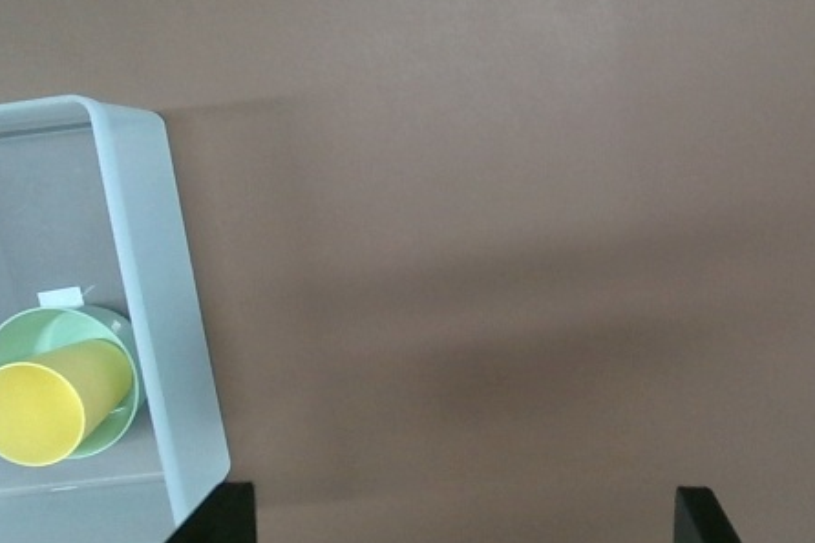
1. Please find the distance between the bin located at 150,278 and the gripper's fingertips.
40.7 centimetres
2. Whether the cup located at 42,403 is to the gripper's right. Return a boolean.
false
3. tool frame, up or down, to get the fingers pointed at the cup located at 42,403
down
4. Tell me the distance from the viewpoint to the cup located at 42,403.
46.7 centimetres
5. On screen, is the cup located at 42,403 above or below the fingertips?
above
